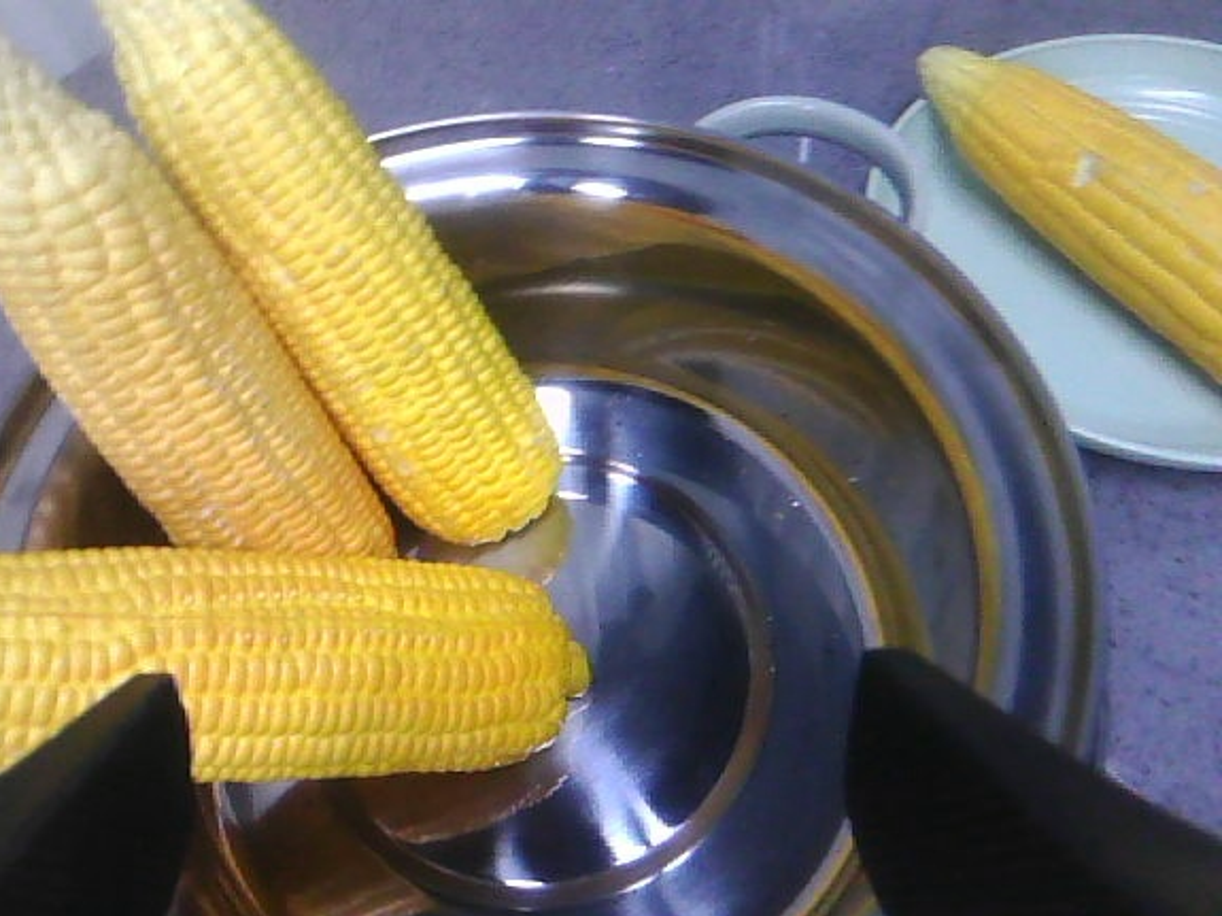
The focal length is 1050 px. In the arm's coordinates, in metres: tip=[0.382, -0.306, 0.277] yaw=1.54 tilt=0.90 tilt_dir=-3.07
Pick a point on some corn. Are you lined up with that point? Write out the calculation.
Corn: at (120, 292)
Going straight down, the gripper lands at: (586, 913)
Offset right in the image: about -0.083 m
Offset up in the image: about 0.100 m
Image right, in the arm's axes = (cos(yaw), sin(yaw)) = (cos(1.54), sin(1.54)) = (0.031, 1.000)
Image up, in the arm's axes = (-sin(yaw), cos(yaw)) = (-1.000, 0.031)
Move = offset right * image right + offset up * image up = -0.083 * (0.031, 1.000) + 0.100 * (-1.000, 0.031) = (-0.103, -0.080) m
Target = tip + move = (0.382, -0.306) + (-0.103, -0.080) = (0.279, -0.386) m
Distance to move = sqrt((-0.103)^2 + (-0.080)^2) = 0.130 m
Lined up (within 0.02 m)? 0.130 >= 0.02, so no
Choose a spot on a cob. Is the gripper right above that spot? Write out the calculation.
Cob: at (313, 664)
Going straight down, the gripper lands at: (586, 913)
Offset right in the image: about -0.051 m
Offset up in the image: about 0.038 m
Image right, in the arm's axes = (cos(yaw), sin(yaw)) = (cos(1.54), sin(1.54)) = (0.031, 1.000)
Image up, in the arm's axes = (-sin(yaw), cos(yaw)) = (-1.000, 0.031)
Move = offset right * image right + offset up * image up = -0.051 * (0.031, 1.000) + 0.038 * (-1.000, 0.031) = (-0.040, -0.050) m
Target = tip + move = (0.382, -0.306) + (-0.040, -0.050) = (0.342, -0.356) m
Distance to move = sqrt((-0.040)^2 + (-0.050)^2) = 0.064 m
Lined up (within 0.02 m)? 0.064 >= 0.02, so no
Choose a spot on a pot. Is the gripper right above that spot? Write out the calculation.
Pot: at (823, 468)
Going straight down, the gripper lands at: (586, 913)
Offset right in the image: about 0.071 m
Offset up in the image: about 0.110 m
Image right, in the arm's axes = (cos(yaw), sin(yaw)) = (cos(1.54), sin(1.54)) = (0.031, 1.000)
Image up, in the arm's axes = (-sin(yaw), cos(yaw)) = (-1.000, 0.031)
Move = offset right * image right + offset up * image up = 0.071 * (0.031, 1.000) + 0.110 * (-1.000, 0.031) = (-0.108, 0.074) m
Target = tip + move = (0.382, -0.306) + (-0.108, 0.074) = (0.274, -0.232) m
Distance to move = sqrt((-0.108)^2 + 0.074^2) = 0.131 m
Lined up (within 0.02 m)? 0.131 >= 0.02, so no
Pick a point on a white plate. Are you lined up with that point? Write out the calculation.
White plate: at (1129, 398)
Going straight down, the gripper lands at: (586, 913)
Offset right in the image: about 0.190 m
Offset up in the image: about 0.165 m
Image right, in the arm's axes = (cos(yaw), sin(yaw)) = (cos(1.54), sin(1.54)) = (0.031, 1.000)
Image up, in the arm's axes = (-sin(yaw), cos(yaw)) = (-1.000, 0.031)
Move = offset right * image right + offset up * image up = 0.190 * (0.031, 1.000) + 0.165 * (-1.000, 0.031) = (-0.159, 0.195) m
Target = tip + move = (0.382, -0.306) + (-0.159, 0.195) = (0.223, -0.111) m
Distance to move = sqrt((-0.159)^2 + 0.195^2) = 0.252 m
Lined up (within 0.02 m)? 0.252 >= 0.02, so no
